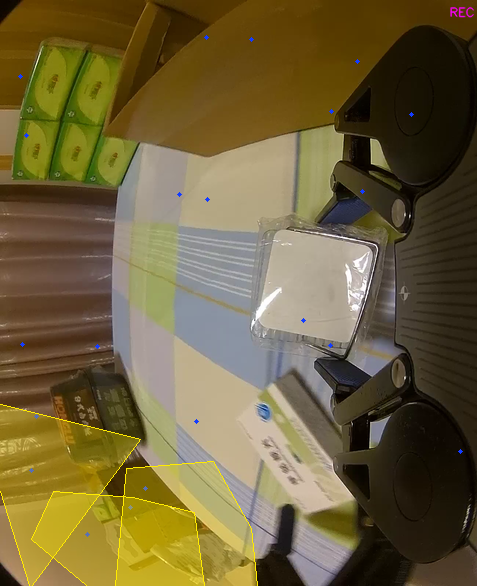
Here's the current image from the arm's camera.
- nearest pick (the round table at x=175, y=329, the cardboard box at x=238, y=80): the cardboard box
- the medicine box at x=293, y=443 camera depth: 19.7 centimeters
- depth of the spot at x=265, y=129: 20.4 centimeters
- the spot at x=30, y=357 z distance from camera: 97.3 centimeters
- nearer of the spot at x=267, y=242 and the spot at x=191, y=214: the spot at x=267, y=242
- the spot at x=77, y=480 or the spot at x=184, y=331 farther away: the spot at x=77, y=480
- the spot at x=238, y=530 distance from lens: 30.2 centimeters
